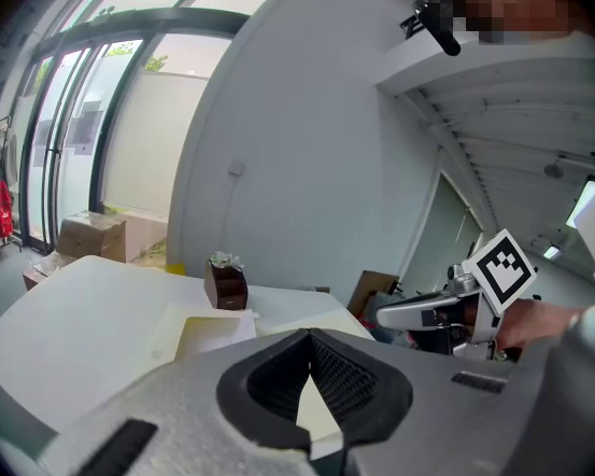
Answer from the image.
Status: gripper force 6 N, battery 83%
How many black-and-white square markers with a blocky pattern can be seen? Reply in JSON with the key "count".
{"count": 1}
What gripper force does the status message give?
6 N
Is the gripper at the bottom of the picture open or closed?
Partly open
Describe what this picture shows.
A wide-angle view over a gripper's dark fingers shows a white table with a small dark brown organizer on it, in a white-walled room with tall glass doors on the left and another device carrying a patterned marker on the right.
please estimate depth for the spot at (215, 336)
33.2 centimetres
